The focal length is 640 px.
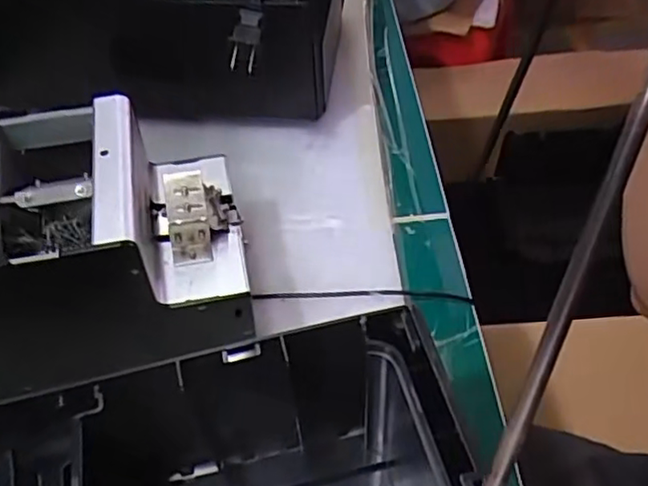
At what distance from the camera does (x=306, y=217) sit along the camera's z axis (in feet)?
1.703

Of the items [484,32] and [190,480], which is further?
[484,32]

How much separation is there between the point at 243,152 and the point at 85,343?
0.236 m

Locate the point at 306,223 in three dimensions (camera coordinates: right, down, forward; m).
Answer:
(-0.014, -0.016, 0.516)

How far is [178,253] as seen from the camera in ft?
1.333

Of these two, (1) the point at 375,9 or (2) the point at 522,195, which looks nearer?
(1) the point at 375,9

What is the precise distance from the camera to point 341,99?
60.0 cm

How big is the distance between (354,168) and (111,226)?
266 millimetres

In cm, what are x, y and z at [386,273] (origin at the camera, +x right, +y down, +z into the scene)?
(4.6, 2.2, 47.6)

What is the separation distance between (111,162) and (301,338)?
0.159 meters

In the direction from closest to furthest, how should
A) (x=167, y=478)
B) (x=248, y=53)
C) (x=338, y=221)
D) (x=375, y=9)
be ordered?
(x=167, y=478) → (x=248, y=53) → (x=338, y=221) → (x=375, y=9)

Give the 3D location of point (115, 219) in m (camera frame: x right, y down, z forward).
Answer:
(-0.112, -0.013, 0.338)

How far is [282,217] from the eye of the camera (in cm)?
51.9

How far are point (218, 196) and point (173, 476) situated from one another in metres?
0.178

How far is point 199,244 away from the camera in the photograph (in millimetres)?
408

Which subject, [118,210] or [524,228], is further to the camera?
[524,228]

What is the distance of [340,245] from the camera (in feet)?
1.644

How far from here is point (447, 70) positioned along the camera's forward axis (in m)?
1.169

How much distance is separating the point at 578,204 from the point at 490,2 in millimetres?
393

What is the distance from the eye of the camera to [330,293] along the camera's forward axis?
47.1 cm

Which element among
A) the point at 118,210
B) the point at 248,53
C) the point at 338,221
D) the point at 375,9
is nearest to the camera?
the point at 118,210

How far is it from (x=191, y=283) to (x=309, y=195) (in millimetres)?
169

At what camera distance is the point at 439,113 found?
1.083 meters
